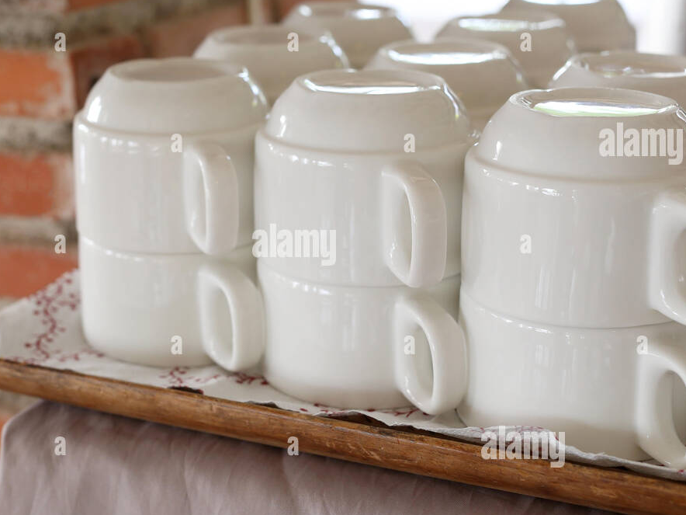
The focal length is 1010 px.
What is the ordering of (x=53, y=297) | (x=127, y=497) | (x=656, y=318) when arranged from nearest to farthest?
(x=656, y=318) → (x=127, y=497) → (x=53, y=297)

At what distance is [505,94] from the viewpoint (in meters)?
0.59

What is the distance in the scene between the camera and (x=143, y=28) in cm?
82

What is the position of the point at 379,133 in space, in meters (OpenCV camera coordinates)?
(0.02, -0.06, 0.50)

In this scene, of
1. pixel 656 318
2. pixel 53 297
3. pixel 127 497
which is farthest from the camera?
pixel 53 297

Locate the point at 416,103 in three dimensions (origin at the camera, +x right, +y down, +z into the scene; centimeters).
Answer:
(4, -8, 50)

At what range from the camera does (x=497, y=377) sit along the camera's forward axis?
49 cm

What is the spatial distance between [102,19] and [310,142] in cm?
34

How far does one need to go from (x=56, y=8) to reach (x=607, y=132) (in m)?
0.45

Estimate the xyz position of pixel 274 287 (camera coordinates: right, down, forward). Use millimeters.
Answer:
(-37, 16, 544)

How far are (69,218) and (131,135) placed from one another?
0.86 feet

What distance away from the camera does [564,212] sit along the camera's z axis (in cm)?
45

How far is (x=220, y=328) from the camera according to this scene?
1.88ft

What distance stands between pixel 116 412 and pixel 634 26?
49 centimetres

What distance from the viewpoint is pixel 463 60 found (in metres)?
0.60

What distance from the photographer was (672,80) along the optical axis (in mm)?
561

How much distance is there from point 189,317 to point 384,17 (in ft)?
1.01

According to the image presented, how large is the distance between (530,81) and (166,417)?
0.32 metres

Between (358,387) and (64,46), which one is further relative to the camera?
(64,46)

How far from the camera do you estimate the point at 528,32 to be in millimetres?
687

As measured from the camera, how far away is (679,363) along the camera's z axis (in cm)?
46

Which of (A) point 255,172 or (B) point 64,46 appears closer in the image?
(A) point 255,172

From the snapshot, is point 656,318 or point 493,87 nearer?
point 656,318
